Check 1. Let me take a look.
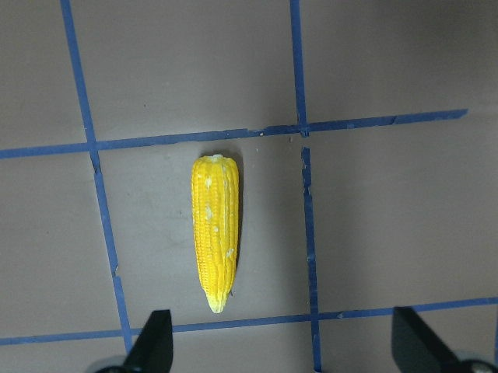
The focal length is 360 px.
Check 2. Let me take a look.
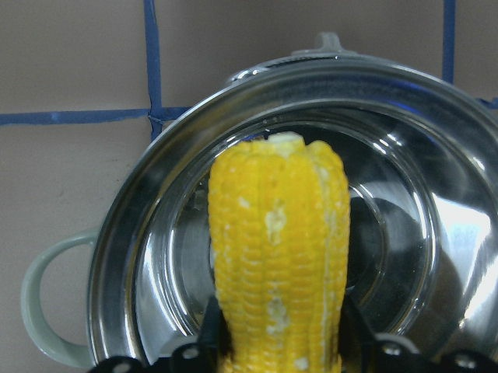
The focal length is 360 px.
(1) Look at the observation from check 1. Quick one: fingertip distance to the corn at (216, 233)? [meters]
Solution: 0.238 m
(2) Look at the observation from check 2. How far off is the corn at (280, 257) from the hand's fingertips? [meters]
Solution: 0.046 m
